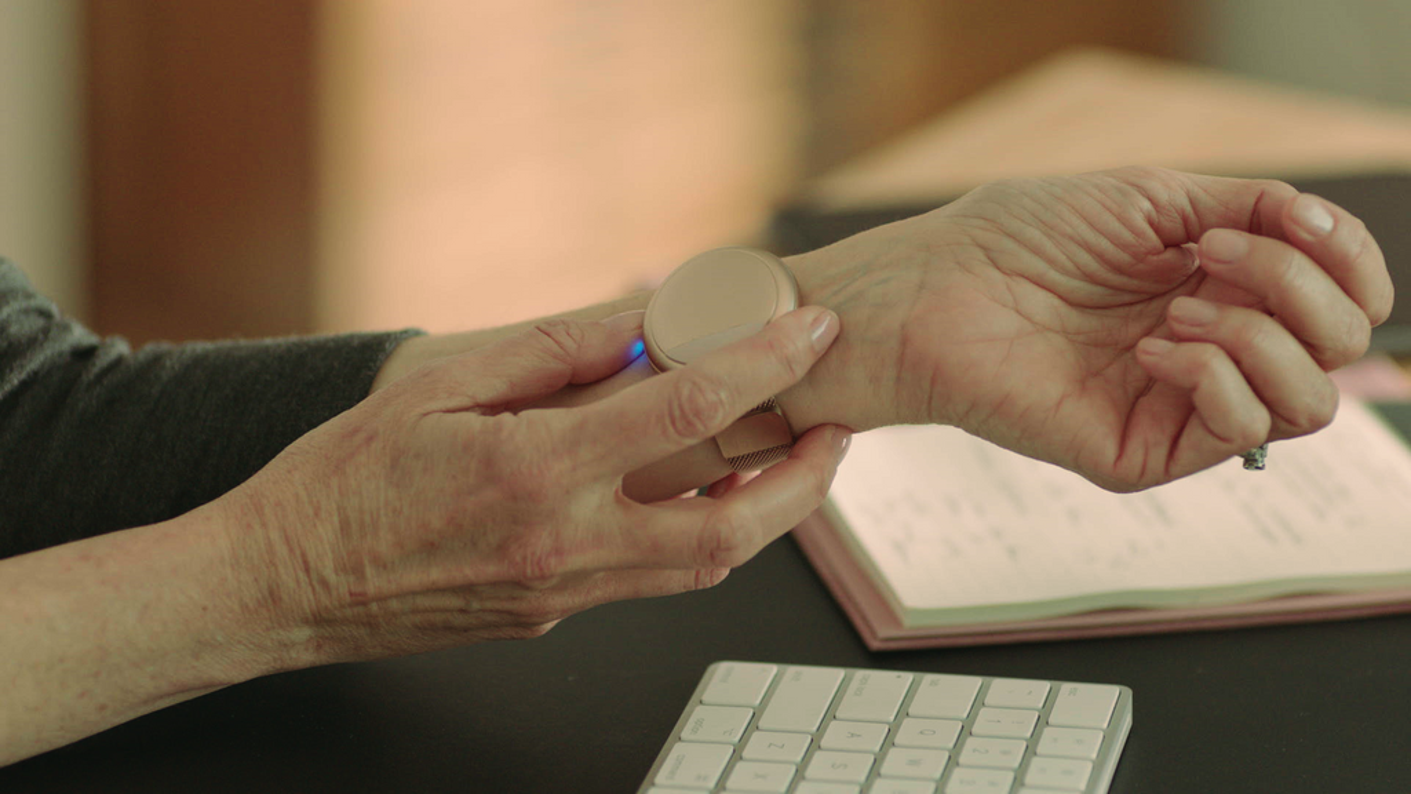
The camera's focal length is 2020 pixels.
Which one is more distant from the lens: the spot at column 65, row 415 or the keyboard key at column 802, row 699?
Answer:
The spot at column 65, row 415
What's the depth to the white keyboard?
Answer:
About 0.498 m
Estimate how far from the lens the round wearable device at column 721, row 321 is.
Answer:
About 0.555 m
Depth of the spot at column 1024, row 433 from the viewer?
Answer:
About 0.545 m
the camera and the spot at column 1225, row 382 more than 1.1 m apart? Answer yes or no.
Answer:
No
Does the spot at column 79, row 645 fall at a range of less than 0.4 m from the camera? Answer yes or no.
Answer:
No
